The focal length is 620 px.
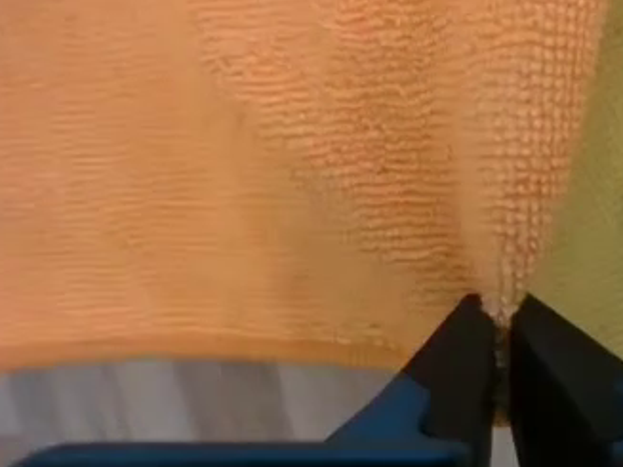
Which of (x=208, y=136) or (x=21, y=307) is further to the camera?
(x=21, y=307)

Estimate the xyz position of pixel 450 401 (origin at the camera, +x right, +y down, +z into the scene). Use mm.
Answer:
(15, 18, 65)

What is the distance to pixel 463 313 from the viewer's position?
93mm

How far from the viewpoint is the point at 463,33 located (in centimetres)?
10.2

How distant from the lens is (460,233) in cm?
11.0

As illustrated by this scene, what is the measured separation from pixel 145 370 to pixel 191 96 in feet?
0.253

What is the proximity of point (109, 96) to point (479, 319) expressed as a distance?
3.87 inches

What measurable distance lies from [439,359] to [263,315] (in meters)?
0.070

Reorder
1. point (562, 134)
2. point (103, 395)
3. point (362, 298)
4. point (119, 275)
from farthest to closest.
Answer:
point (103, 395)
point (119, 275)
point (362, 298)
point (562, 134)

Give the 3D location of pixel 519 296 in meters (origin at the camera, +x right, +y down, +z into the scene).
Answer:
(0.034, 0.010, 0.097)

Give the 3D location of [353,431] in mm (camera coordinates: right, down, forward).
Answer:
(4, 19, 61)

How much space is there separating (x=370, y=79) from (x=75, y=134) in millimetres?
72

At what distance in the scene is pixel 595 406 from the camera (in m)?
0.061

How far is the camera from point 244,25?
128 millimetres

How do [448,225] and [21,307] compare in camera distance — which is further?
[21,307]

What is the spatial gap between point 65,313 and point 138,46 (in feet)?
0.220

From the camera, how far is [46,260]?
16.2 cm

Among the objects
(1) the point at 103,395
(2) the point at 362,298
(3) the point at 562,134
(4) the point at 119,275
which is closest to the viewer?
(3) the point at 562,134

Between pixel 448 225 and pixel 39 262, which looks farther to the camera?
pixel 39 262

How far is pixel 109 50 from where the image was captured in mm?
143

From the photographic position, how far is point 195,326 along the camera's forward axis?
0.150 meters

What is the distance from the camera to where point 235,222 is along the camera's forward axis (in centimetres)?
13.9

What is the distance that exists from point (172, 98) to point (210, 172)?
0.058 ft
